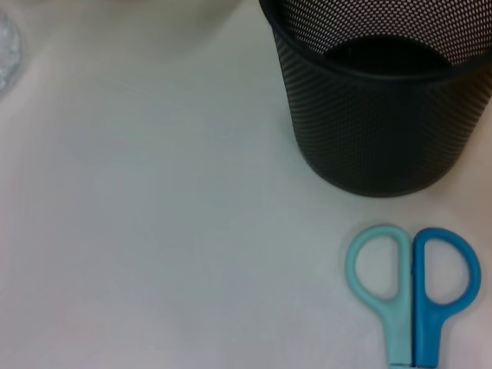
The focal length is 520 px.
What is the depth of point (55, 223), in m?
0.24
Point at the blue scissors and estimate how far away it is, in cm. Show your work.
Pixel: (412, 325)
Edges: (357, 297), (475, 297)
Apparent size = 475 - 357 = 118 px
Physical size ≈ 4.6 cm
Distance from the camera = focal length × physical size / apparent size = 520 × 4.6 / 118 = 20.3 cm
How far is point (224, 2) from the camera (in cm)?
27.7
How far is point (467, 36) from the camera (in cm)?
21.5
